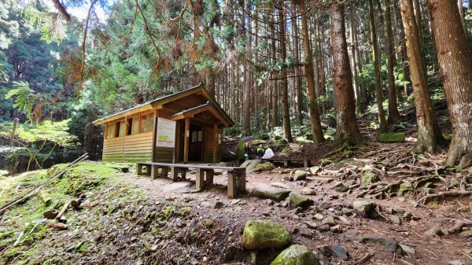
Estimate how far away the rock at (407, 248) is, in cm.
253.1
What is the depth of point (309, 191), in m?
4.527
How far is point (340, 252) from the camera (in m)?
2.436
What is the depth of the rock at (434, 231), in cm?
297.9
